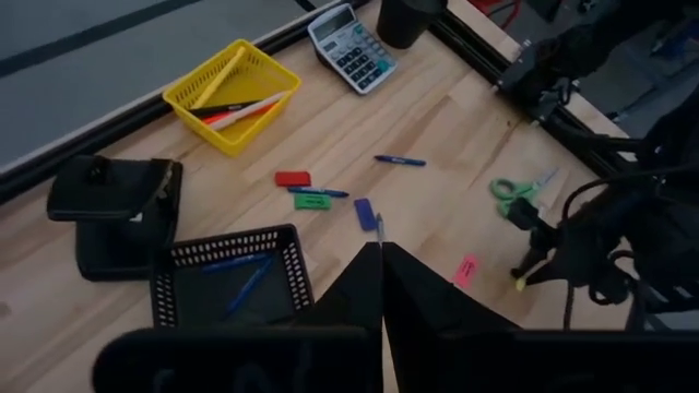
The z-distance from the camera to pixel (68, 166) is 344 mm.
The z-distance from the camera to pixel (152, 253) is 354 mm.
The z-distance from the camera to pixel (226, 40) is 1657 mm.
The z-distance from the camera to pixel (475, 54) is 735 mm.
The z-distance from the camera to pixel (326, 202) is 494 mm.
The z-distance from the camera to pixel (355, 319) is 61 mm.
